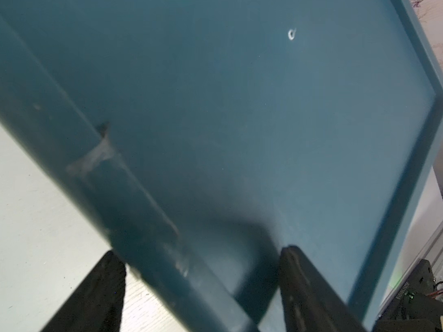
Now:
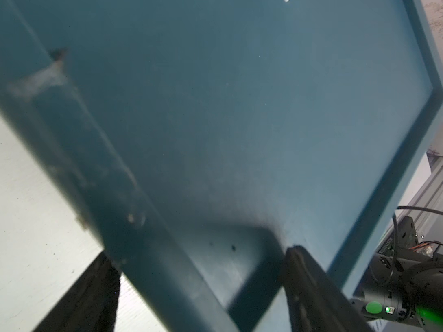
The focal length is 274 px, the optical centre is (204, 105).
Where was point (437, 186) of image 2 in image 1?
out of view
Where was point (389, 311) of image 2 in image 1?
out of view
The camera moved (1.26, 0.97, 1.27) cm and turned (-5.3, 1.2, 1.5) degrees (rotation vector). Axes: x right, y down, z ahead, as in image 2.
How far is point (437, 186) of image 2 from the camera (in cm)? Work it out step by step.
Same point in image 1: out of view, so can't triangulate
Depth ≈ 64.1 cm
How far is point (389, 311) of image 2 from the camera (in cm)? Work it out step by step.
Same point in image 1: out of view, so can't triangulate
Depth ≈ 26.7 cm
